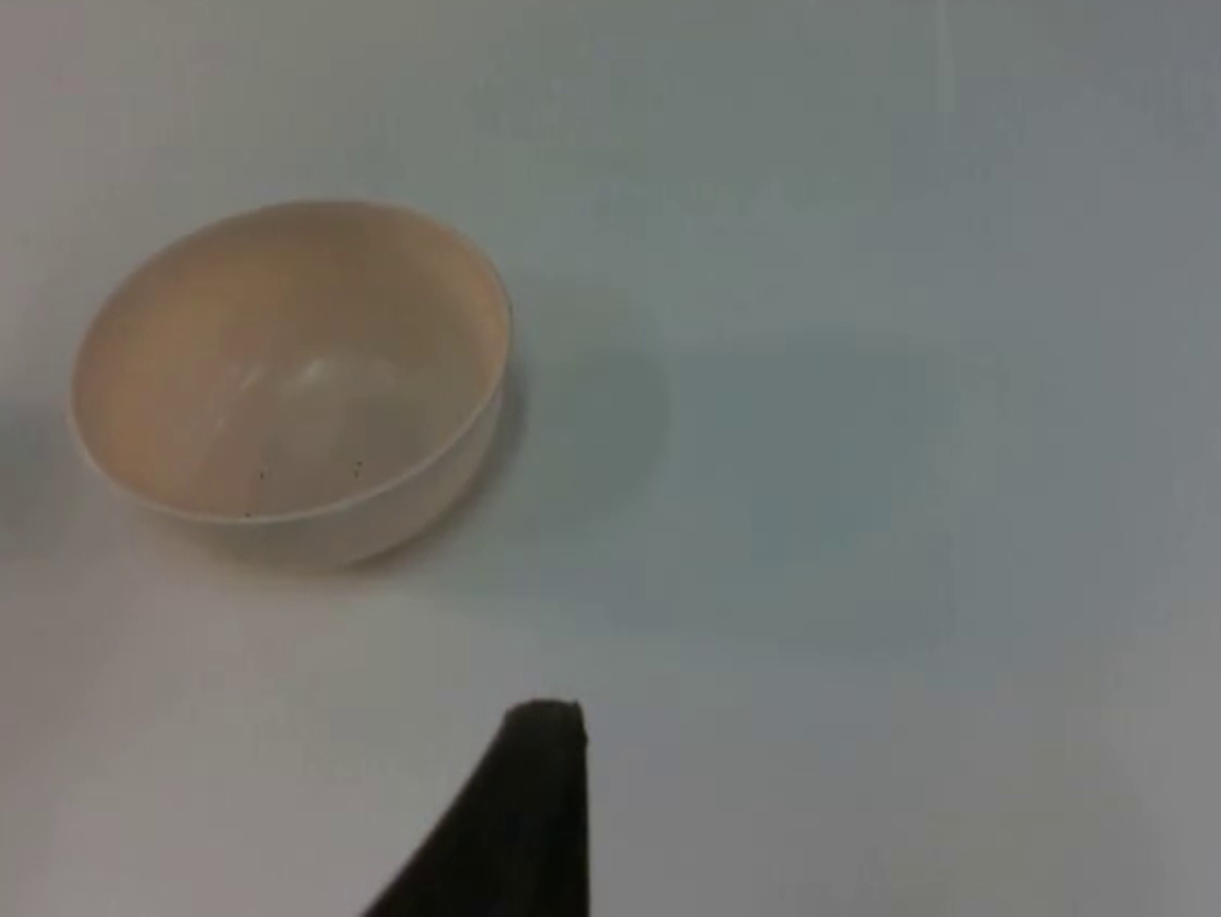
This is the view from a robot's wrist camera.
Tell me how wide the bowl is.
That'd be about 5.6 inches.

How far off is the bowl from whoever took this picture?
The bowl sits about 19.9 inches away.

